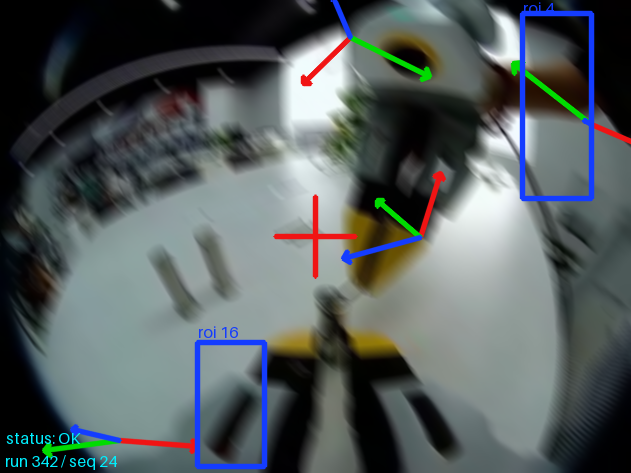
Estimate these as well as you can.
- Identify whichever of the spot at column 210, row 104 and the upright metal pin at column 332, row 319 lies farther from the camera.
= spot at column 210, row 104
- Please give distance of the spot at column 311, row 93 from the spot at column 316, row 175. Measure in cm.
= 358.5
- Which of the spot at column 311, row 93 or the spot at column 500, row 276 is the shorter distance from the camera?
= spot at column 500, row 276
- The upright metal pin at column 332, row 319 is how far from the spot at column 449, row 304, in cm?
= 13.1
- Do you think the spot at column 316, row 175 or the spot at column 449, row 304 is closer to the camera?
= spot at column 449, row 304
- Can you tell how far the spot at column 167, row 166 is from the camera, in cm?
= 347.0
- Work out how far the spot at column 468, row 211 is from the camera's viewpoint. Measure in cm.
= 36.8
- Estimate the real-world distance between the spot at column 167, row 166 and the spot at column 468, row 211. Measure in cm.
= 531.4
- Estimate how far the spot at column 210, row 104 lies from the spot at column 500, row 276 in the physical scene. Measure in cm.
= 588.9
